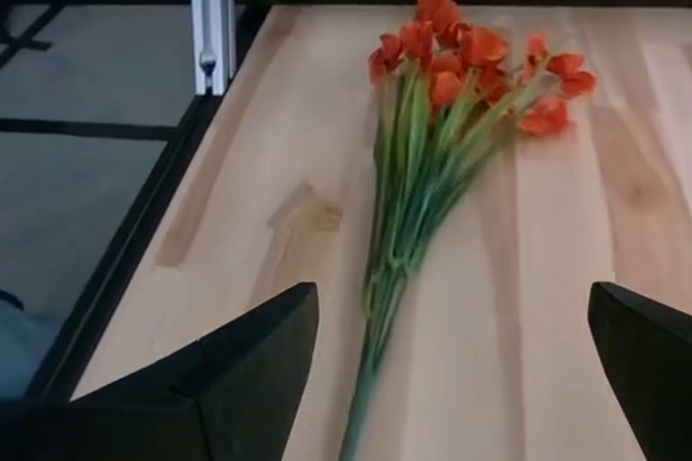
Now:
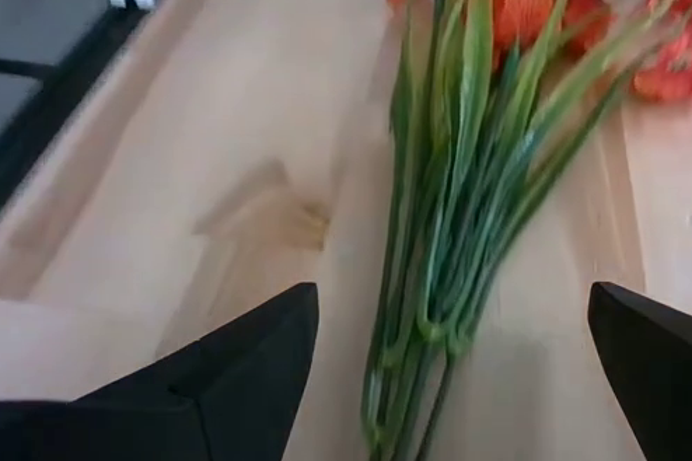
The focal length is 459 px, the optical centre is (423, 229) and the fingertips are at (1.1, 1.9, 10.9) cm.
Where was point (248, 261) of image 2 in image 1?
[297, 240]
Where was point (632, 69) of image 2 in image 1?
[519, 115]
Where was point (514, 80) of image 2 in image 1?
[443, 129]
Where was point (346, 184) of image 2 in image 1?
[350, 192]
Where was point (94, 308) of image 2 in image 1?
[215, 272]
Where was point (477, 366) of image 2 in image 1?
[421, 298]
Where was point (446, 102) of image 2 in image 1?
[402, 146]
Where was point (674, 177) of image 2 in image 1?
[544, 179]
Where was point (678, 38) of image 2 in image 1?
[549, 94]
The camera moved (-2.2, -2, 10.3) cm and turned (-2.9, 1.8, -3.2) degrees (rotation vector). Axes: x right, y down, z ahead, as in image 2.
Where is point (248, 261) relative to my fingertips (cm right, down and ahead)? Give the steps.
Match in image 1: (297, 240)
Lens distortion: small
Without the rotation = (297, 240) rotated by (2.9, -1.8, 3.2) degrees = (282, 209)
Shift in y = 209 - 261 = -52 px
Pixels from centre = 209 - 229 = -20 px
Depth = (focal length * move down - pixels from centre * move ahead) / shift = (459 * (-2) - (-20) * 10.3) / (-52) = (-918 - (-206)) / (-52) = -712 / (-52) = 13.7 cm
Right of the camera = (x - centre x) * depth / focal length = (248 - 423) * 13.7 / 459 = -5.2 cm
Down from the camera = (y - centre y) * depth / focal length = (261 - 229) * 13.7 / 459 = 1.0 cm
Offset = (right, down, depth) - fingertips = (-5.2, 1.0, 13.7) - (1.1, 1.9, 10.9) = (-6.3, -0.9, 2.8) cm
Between the fingers? no
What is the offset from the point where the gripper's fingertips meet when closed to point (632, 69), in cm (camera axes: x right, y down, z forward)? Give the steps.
Match in image 1: (519, 115)
Lens distortion: small
Without the rotation = (519, 115) rotated by (2.9, -1.8, 3.2) degrees = (512, 96)
Shift in x = 512 - 632 = -120 px
Pixels from centre = 512 - 423 = 89 px
Depth = (focal length * move right - pixels from centre * move ahead) / shift = (459 * (-2.2) - 89 * 10.3) / (-120) = (-1009.8 - 916.7) / (-120) = -1926.5 / (-120) = 16.1 cm
Right of the camera = (x - centre x) * depth / focal length = (632 - 423) * 16.1 / 459 = 7.3 cm
Down from the camera = (y - centre y) * depth / focal length = (69 - 229) * 16.1 / 459 = -5.6 cm
Offset = (right, down, depth) - fingertips = (7.3, -5.6, 16.1) - (1.1, 1.9, 10.9) = (6.2, -7.5, 5.2) cm
Between the fingers? no
